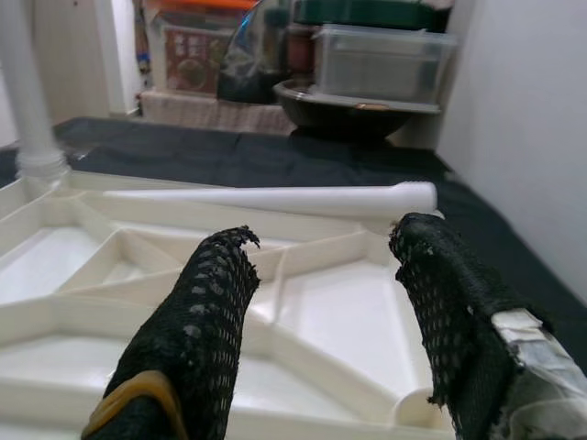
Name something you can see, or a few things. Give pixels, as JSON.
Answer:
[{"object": "loose white leg", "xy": [274, 200]}, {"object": "dark bowl", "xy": [344, 120]}]

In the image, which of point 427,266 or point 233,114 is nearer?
point 427,266

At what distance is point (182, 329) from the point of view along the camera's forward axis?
0.204 feet

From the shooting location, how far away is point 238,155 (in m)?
0.708

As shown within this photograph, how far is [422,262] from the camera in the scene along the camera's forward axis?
3.21 inches

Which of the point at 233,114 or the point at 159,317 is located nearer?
the point at 159,317

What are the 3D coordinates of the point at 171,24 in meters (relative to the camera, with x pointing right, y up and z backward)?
(-0.354, 0.550, -1.078)

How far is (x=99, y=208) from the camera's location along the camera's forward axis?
0.393m

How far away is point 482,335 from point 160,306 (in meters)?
0.057

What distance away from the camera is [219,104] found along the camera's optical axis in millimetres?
1116

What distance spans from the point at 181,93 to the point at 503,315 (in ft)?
4.009

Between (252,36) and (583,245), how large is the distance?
94.1 centimetres

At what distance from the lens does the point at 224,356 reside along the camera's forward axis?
6.8 centimetres

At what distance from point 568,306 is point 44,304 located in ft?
1.445

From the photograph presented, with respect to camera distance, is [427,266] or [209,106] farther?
[209,106]

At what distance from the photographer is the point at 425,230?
0.085m

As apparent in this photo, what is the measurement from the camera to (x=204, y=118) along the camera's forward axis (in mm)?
1141

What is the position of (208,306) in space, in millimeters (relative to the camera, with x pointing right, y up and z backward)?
(-16, -17, -68)
